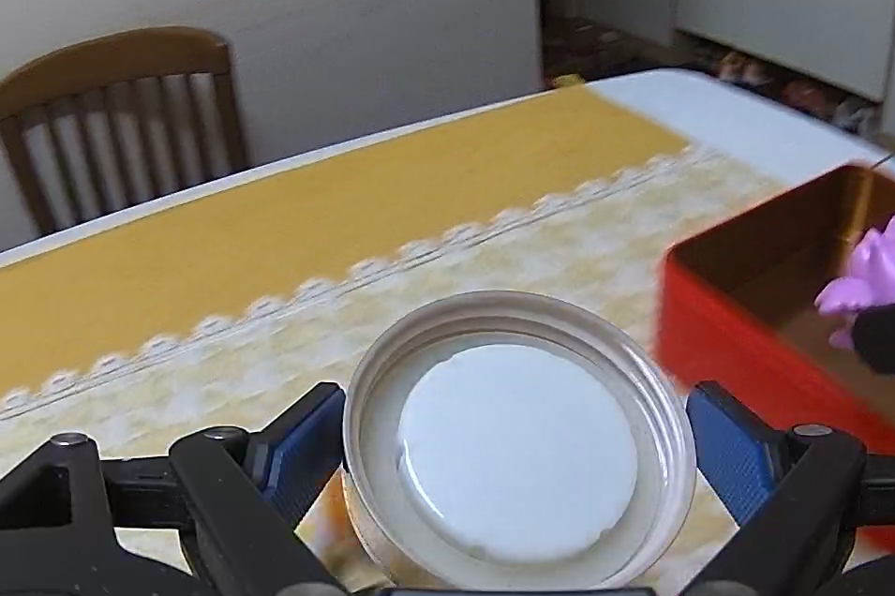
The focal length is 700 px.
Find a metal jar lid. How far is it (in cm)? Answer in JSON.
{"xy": [412, 551], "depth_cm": 11.3}
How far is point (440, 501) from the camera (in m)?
0.119
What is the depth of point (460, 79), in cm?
140.5
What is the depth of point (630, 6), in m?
2.922
